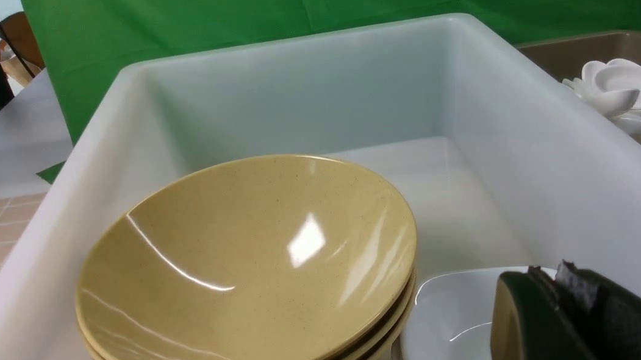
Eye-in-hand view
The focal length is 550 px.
If I'm looking through this camera, how far away is point (413, 66)? [centimetres] No need to be exact.
64 cm
camera to point (24, 281) distance pls
[centimetres] No need to be exact.
33 cm
What distance separates point (24, 281) from point (413, 66)? [centimetres] No need to be exact.
46 cm
dist point (127, 21) to point (124, 100)? [centimetres] No need to be exact.
17 cm
What's the camera's distance to point (44, 268)? [centimetres] No need to be exact.
35 cm
